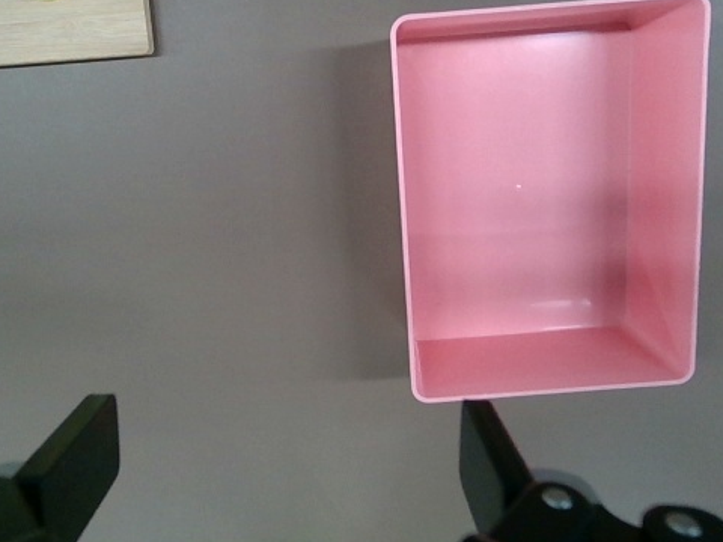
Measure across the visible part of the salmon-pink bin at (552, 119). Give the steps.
True size ≈ 25.2 cm
Edges: (402, 206), (702, 188)
Size in the image = √((702 - 402)² + (206 - 188)²) = 301 px
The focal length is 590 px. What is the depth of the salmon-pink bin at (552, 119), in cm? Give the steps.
Depth = focal length × true size / size in the image = 590 × 25.2 / 301 = 49.4 cm
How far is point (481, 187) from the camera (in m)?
0.56
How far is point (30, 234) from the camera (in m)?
0.57
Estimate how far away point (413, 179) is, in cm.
55.7
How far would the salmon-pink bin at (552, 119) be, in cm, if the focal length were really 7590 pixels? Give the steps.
Depth = focal length × true size / size in the image = 7590 × 25.2 / 301 = 635.4 cm
